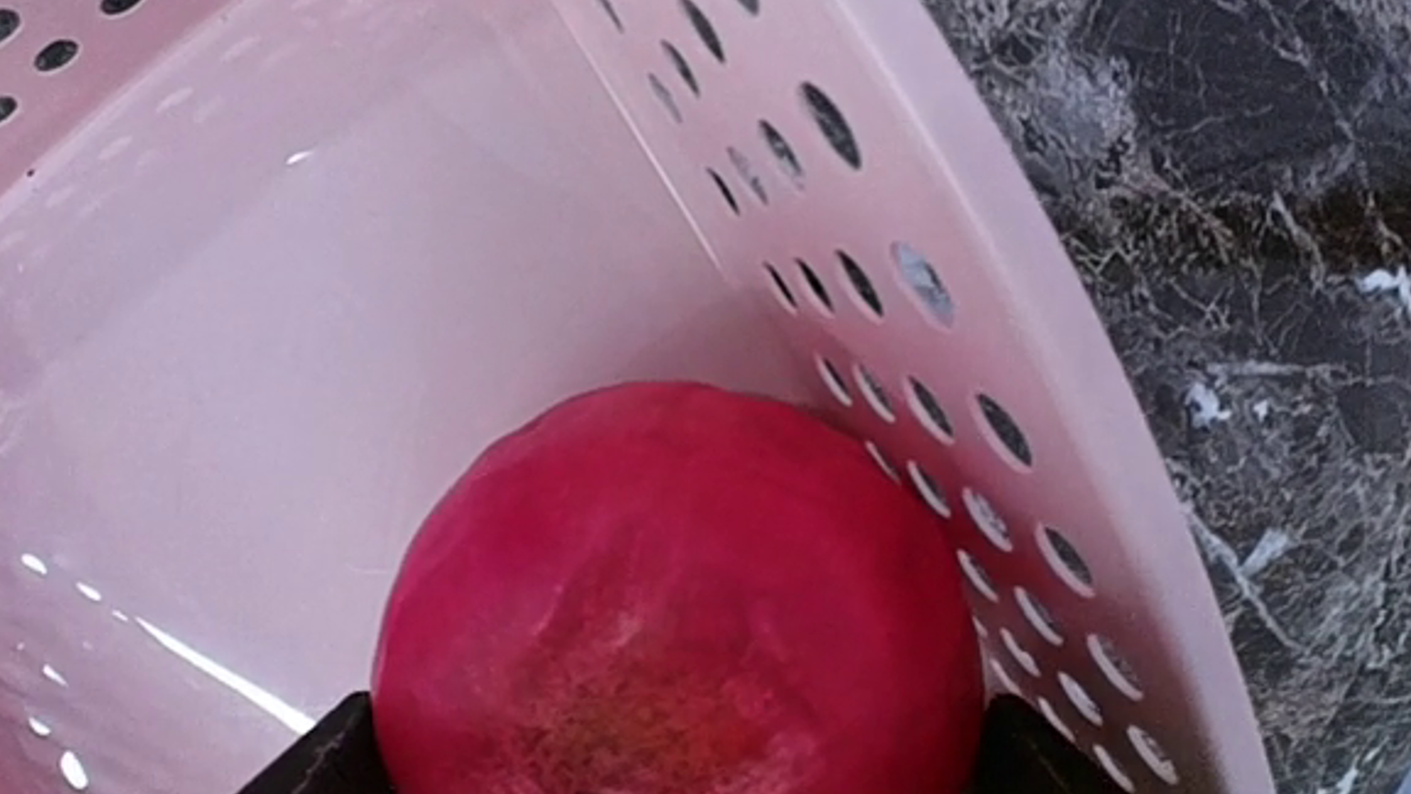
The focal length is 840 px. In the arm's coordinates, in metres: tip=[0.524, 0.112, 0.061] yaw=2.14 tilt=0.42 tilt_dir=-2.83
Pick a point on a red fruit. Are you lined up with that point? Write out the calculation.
Red fruit: at (682, 662)
Going straight down, the gripper lands at: (685, 746)
Gap right in the picture: about -0.002 m
Gap up in the picture: about 0.019 m
Picture right, in the arm's axes = (cos(yaw), sin(yaw)) = (cos(2.14), sin(2.14)) = (-0.539, 0.842)
Picture up, in the arm's axes = (-sin(yaw), cos(yaw)) = (-0.842, -0.539)
Move = gap right * picture right + gap up * picture up = -0.002 * (-0.539, 0.842) + 0.019 * (-0.842, -0.539) = (-0.015, -0.012) m
Goal = tip + move = (0.524, 0.112) + (-0.015, -0.012) = (0.509, 0.100) m
Length of the move = sqrt((-0.015)^2 + (-0.012)^2) = 0.019 m
Lined up (within 0.02 m)? 0.019 < 0.02, so yes
